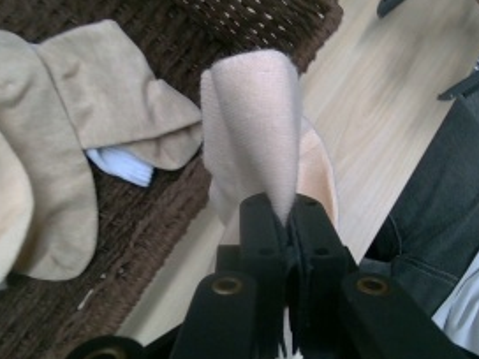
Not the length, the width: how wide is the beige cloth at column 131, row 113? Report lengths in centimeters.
6.5 cm
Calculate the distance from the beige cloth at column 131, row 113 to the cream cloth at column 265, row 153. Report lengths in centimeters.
17.7 cm
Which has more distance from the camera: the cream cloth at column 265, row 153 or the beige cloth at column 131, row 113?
The beige cloth
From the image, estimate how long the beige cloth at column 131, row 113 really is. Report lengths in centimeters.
11.7 cm
